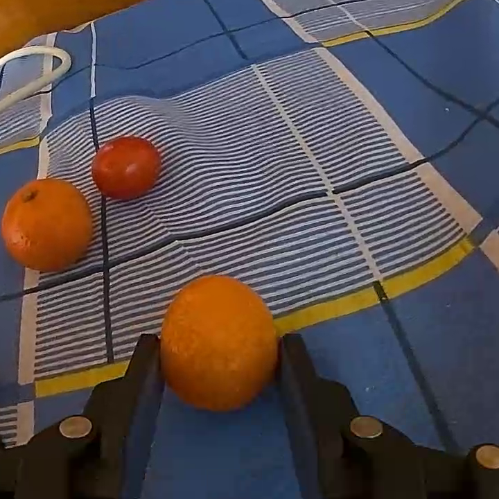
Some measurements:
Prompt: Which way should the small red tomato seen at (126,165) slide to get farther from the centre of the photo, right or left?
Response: left

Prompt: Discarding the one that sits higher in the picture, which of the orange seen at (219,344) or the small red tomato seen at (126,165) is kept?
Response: the orange

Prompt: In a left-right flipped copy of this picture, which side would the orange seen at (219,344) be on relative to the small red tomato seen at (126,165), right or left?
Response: left

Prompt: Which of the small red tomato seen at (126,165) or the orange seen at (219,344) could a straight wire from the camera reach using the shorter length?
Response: the orange

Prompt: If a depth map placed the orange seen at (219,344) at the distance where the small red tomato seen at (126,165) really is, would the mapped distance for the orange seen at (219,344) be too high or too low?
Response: too high

